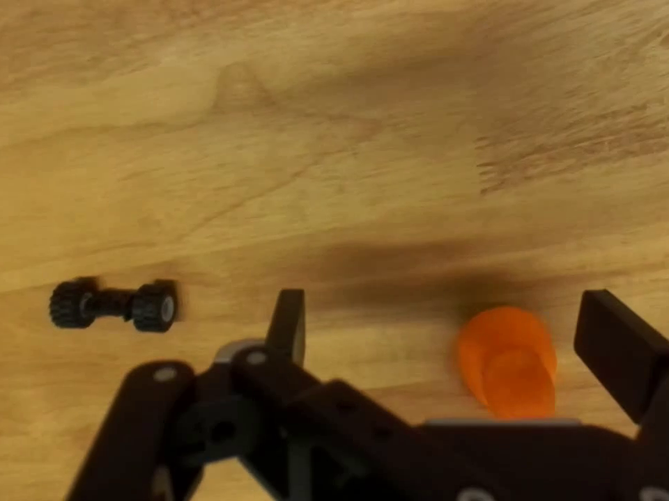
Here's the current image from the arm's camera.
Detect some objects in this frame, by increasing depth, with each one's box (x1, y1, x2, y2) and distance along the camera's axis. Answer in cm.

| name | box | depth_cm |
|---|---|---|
| orange plastic object | [457, 306, 557, 420] | 17.6 |
| black toy wheel axle | [49, 278, 178, 333] | 21.8 |

